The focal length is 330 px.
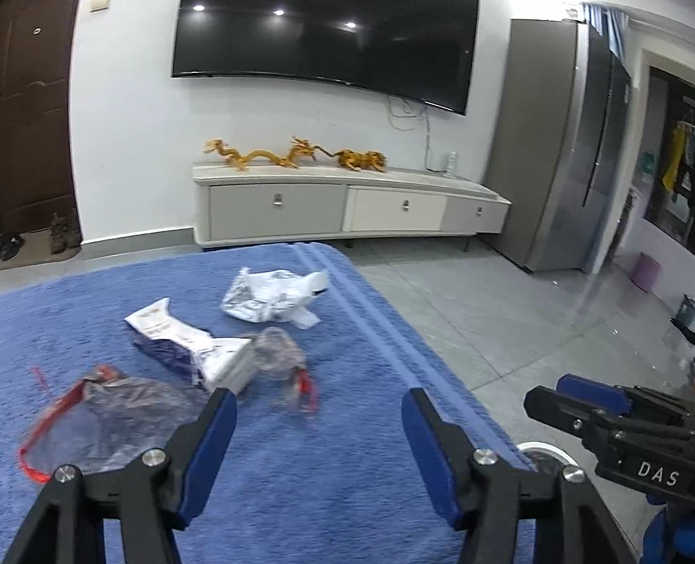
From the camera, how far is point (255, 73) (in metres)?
1.13

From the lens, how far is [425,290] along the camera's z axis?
145.0 centimetres

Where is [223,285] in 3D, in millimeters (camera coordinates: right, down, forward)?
(-157, 3, 389)

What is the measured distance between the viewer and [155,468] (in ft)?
0.19

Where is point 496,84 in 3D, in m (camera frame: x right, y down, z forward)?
(1.029, -1.346, 1.731)

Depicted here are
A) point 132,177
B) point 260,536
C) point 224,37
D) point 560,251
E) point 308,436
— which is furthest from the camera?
point 560,251

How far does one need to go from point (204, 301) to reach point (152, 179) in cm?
123.1

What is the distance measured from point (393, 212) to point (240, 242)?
2.436 ft

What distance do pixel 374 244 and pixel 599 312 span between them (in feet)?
5.19

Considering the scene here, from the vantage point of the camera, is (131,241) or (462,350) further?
(131,241)

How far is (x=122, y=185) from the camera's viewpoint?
1.17 meters

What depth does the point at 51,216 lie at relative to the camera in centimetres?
141.6

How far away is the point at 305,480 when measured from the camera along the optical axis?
0.649ft

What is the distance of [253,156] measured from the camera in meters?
1.28

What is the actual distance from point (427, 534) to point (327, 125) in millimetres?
1616

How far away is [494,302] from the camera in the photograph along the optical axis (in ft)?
4.85

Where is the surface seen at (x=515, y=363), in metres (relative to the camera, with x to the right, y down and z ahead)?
(0.650, 0.298, 1.099)

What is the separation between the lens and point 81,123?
0.93 m

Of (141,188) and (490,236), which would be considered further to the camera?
(490,236)

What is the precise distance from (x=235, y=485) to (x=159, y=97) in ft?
4.83

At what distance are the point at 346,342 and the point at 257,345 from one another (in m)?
0.11

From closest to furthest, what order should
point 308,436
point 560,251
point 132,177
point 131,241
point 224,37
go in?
point 308,436
point 224,37
point 132,177
point 131,241
point 560,251

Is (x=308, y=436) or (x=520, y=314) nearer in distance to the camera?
(x=308, y=436)
